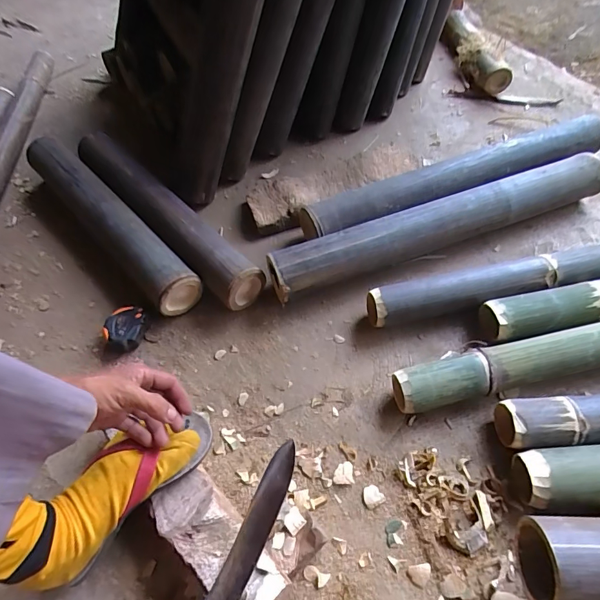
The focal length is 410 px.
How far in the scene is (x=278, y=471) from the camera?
42.1 cm

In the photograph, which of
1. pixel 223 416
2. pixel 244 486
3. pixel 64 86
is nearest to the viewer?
pixel 244 486

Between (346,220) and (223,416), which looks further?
(346,220)

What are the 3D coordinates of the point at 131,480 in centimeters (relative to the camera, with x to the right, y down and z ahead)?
(-17.6, 18.8, 43.1)

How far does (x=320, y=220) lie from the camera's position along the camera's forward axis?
0.666 metres

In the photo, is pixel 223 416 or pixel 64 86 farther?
pixel 64 86

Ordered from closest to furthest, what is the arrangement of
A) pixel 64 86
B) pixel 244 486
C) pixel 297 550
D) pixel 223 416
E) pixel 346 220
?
pixel 297 550 → pixel 244 486 → pixel 223 416 → pixel 346 220 → pixel 64 86

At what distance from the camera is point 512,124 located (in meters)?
0.823

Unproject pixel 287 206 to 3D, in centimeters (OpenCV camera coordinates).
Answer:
(-2.3, -16.8, 73.8)

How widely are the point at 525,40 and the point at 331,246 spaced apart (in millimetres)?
1084

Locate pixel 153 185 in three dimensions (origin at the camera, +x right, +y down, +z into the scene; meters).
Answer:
(-0.262, -0.206, 0.742)

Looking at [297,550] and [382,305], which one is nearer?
[297,550]

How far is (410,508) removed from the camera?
498 mm

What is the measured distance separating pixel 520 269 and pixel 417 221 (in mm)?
163

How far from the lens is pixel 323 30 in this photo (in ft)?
1.864

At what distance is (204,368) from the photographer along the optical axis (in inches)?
24.40

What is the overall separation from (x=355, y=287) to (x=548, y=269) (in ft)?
0.907

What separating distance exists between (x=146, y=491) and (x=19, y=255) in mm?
553

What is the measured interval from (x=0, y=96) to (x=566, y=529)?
1.353 meters

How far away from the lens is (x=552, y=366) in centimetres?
52.7

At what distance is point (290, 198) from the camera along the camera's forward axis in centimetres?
73.4

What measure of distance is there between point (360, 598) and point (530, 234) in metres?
0.593

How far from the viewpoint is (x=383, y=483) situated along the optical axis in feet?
1.696
